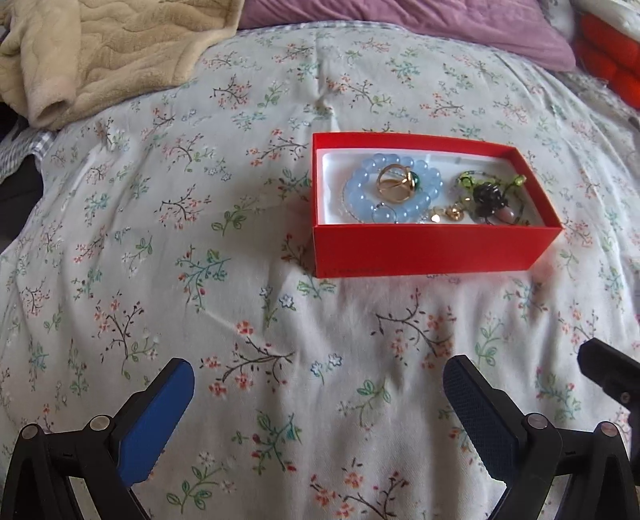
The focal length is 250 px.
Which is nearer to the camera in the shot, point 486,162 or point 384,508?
point 384,508

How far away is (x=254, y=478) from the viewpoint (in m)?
0.136

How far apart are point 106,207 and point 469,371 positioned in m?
0.376

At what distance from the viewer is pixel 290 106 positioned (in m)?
0.318

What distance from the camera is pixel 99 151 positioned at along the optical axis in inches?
13.77

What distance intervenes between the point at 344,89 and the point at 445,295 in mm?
272

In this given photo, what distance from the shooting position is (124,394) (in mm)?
159

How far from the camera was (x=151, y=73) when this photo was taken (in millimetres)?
326

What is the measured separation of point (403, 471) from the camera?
0.138m

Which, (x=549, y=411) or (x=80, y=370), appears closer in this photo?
(x=549, y=411)

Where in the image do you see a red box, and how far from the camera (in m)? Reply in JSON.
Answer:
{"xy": [432, 250], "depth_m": 0.178}

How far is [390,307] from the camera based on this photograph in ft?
0.632

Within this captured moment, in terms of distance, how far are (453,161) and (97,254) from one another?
0.345 metres

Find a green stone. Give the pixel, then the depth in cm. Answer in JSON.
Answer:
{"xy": [415, 180], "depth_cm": 19.0}

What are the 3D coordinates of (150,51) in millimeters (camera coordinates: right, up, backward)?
(-329, 421, -377)

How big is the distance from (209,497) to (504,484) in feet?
0.610

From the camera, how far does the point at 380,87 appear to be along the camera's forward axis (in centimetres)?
31.2

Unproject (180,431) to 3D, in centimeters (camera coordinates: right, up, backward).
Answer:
(-8.8, -10.3, -14.9)

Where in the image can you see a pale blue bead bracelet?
[360, 188]

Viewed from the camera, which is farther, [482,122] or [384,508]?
[482,122]
